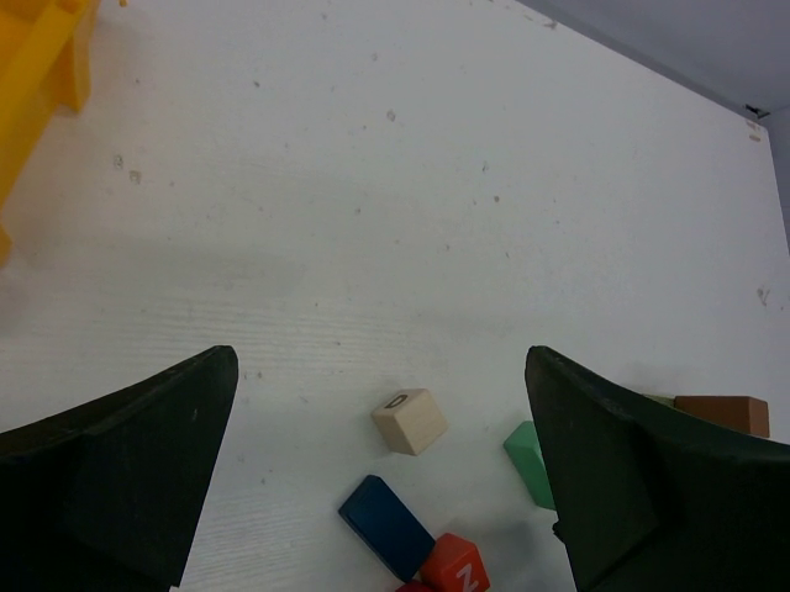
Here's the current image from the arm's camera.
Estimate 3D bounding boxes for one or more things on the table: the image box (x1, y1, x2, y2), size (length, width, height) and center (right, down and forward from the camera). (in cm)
wooden cube block: [372, 388, 448, 455], [3.3, 3.2, 3.1], [0.5, 7.8, 30.1] cm

